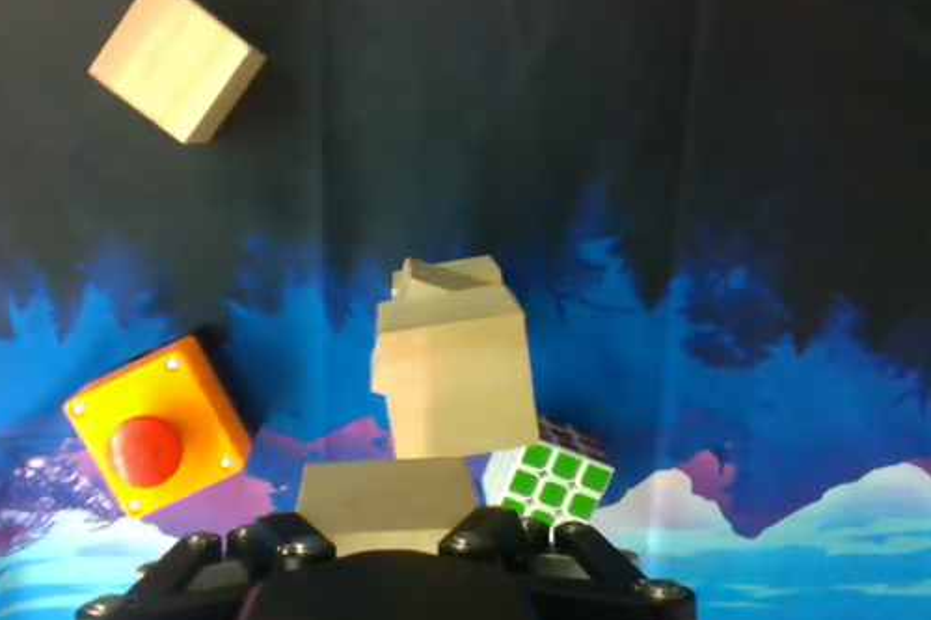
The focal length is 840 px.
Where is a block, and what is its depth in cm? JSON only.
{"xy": [175, 64], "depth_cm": 43.4}
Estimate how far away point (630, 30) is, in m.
0.489
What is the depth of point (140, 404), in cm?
46.3
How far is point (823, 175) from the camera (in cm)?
50.6
